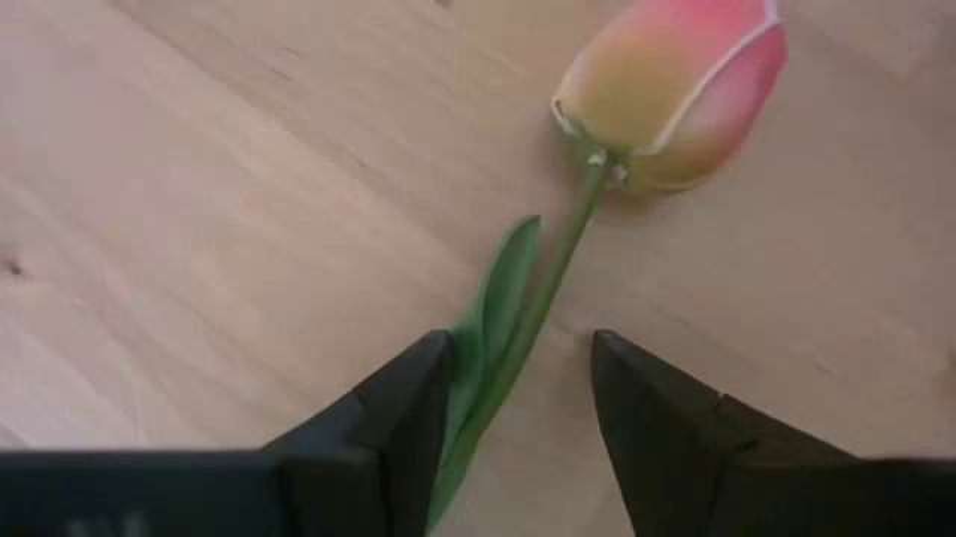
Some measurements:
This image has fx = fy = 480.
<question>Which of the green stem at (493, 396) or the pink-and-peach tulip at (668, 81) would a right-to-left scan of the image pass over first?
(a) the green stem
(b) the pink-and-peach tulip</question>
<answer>(b) the pink-and-peach tulip</answer>
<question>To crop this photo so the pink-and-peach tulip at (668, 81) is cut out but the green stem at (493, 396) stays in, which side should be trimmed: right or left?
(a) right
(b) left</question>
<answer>(a) right</answer>
